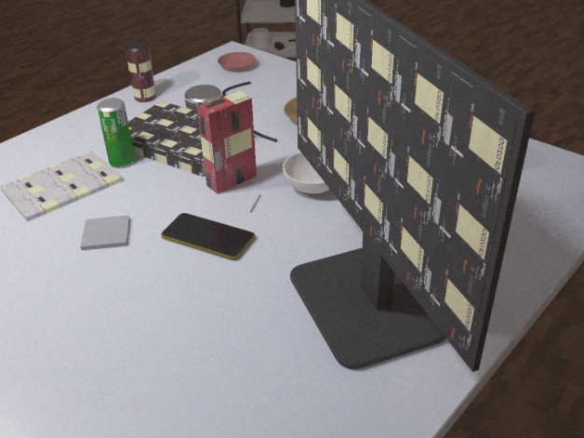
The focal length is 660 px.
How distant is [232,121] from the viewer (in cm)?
116.9

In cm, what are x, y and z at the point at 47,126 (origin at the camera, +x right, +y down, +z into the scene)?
(-55.3, -21.0, 145.8)

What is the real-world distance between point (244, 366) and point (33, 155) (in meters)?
0.740

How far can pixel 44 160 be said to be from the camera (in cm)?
134.1

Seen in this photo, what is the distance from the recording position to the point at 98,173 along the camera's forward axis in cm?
127.9

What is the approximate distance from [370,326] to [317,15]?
0.439 meters

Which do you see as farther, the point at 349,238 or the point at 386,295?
the point at 349,238

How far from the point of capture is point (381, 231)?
2.814 feet

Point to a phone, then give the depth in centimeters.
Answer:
[208,236], 111.5 centimeters

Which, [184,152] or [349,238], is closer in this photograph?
[349,238]

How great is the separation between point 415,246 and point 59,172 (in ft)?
2.623

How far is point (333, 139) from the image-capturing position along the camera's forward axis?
3.083ft

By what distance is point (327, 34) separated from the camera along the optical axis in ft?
2.845

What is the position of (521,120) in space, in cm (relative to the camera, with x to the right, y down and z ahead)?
(18.6, -8.0, 54.2)

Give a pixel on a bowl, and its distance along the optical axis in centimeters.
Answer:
(236, 60), 170.4 centimeters

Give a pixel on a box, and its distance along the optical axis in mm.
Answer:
(228, 141), 1185 mm

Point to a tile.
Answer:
[105,232]

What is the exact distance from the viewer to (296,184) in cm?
118.9

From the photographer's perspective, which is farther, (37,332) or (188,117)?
(188,117)

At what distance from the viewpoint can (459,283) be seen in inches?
27.58

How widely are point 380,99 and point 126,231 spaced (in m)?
0.557
